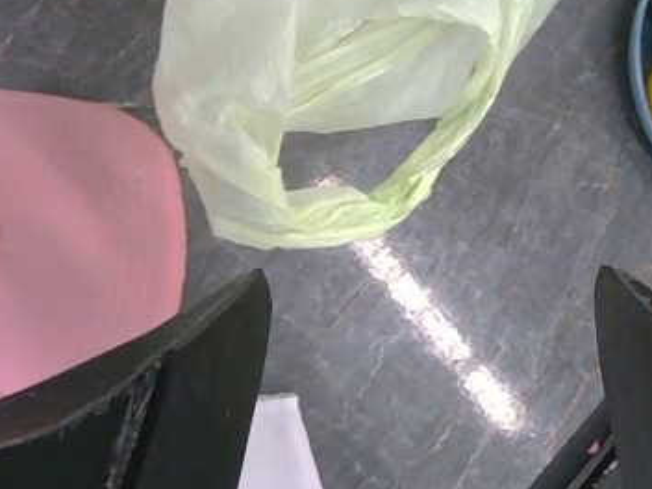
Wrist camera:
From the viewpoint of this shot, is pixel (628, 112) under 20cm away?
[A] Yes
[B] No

[B] No

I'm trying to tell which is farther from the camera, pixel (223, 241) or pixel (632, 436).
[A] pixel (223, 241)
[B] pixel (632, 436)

[A] pixel (223, 241)

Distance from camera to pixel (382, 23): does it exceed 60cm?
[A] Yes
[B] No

[B] No

